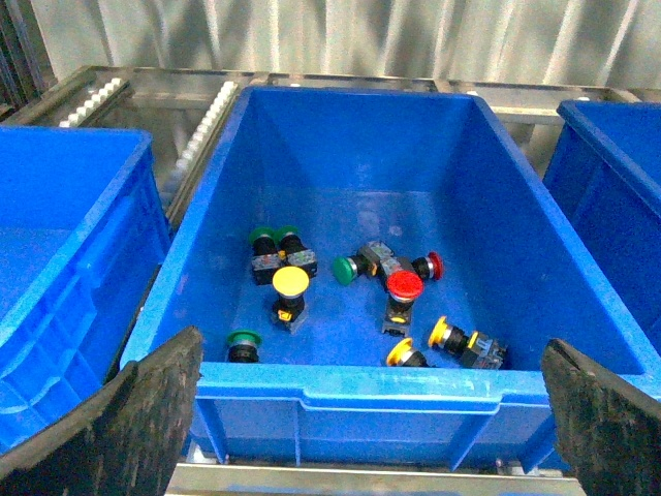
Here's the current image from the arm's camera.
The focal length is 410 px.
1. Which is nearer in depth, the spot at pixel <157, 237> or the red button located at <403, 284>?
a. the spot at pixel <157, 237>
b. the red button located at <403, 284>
b. the red button located at <403, 284>
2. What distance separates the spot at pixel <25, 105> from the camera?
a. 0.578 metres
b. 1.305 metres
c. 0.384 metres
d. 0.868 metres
d. 0.868 metres
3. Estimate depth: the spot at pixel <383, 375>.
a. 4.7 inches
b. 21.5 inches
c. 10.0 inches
c. 10.0 inches
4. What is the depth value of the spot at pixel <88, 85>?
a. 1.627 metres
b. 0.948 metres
b. 0.948 metres
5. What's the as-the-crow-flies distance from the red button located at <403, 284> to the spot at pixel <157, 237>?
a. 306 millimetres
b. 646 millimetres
a. 306 millimetres
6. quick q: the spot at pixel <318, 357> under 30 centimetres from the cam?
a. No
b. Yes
a. No
